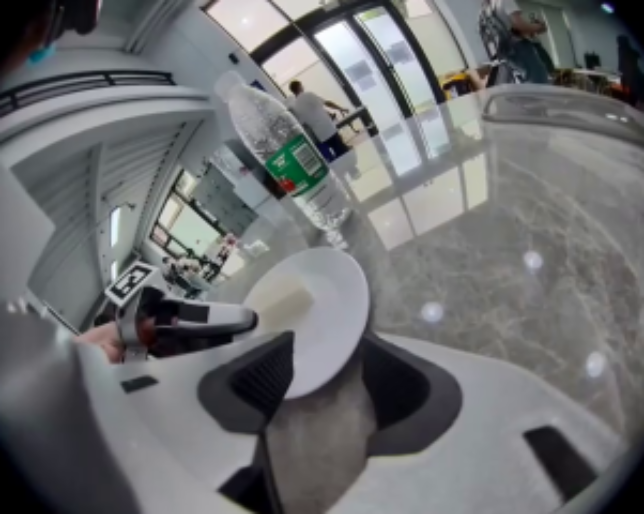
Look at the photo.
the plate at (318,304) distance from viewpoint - 5 inches
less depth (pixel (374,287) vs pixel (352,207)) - pixel (374,287)
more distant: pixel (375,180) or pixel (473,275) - pixel (375,180)
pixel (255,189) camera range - 102 inches
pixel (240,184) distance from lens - 99 inches
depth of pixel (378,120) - 93 inches
